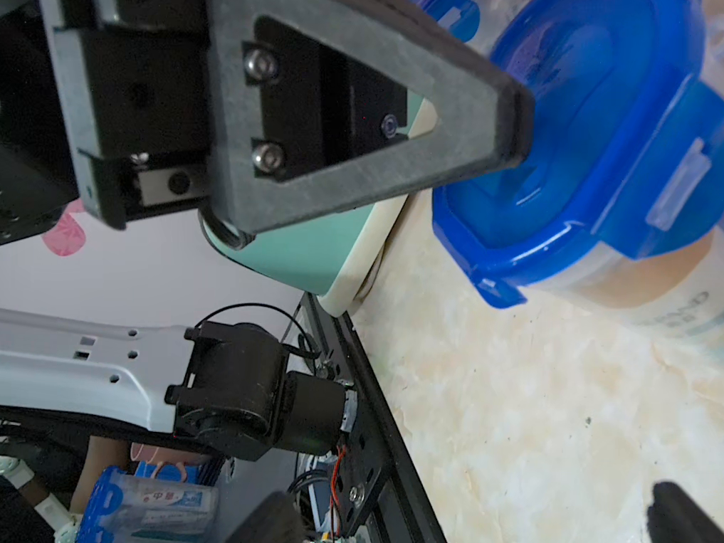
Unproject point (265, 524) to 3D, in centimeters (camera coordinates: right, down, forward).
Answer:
(-1.5, 4.0, 9.1)

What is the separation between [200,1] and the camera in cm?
12.5

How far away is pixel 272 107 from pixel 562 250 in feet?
0.264

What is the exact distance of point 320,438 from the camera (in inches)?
17.48

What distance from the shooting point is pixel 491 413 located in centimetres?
30.9

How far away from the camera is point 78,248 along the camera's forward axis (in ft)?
2.327

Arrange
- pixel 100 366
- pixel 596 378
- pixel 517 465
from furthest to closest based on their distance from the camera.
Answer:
pixel 100 366 → pixel 517 465 → pixel 596 378

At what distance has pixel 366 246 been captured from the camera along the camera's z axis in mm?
533

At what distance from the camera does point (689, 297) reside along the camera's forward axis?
0.109 meters

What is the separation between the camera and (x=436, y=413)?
36.6cm

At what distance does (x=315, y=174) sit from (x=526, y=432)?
0.712 feet

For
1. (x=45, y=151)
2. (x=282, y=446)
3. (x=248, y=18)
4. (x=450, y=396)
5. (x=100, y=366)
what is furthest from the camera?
(x=282, y=446)

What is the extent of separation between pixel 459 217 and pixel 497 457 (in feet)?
0.685

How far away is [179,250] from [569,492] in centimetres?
62.2

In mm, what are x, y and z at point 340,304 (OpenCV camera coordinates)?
(-18, 33, 558)

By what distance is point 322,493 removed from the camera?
0.465 meters

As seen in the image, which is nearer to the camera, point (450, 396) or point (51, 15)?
point (51, 15)

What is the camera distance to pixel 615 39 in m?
0.097

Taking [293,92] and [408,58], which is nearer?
[408,58]

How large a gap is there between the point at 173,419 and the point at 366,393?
0.517 feet

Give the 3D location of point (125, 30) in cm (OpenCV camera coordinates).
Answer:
(-5.2, -5.2, 12.3)

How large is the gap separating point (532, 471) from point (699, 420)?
102mm

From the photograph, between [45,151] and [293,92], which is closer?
[293,92]
